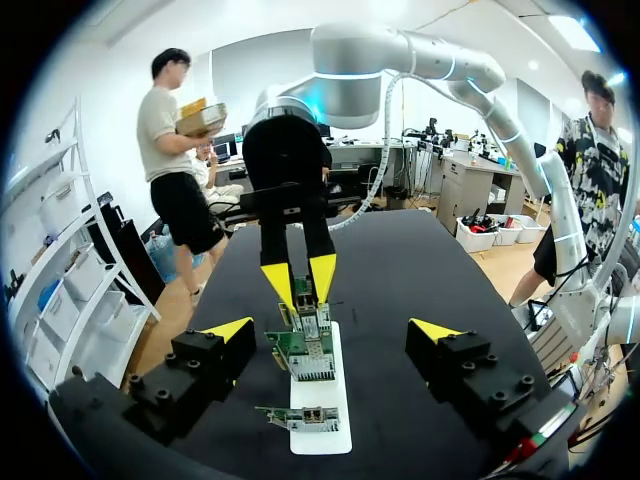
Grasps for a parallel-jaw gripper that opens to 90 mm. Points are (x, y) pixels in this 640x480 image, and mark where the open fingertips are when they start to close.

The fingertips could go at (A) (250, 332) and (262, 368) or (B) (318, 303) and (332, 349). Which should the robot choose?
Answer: B

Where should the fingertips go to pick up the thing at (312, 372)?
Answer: [[271, 330], [355, 323]]

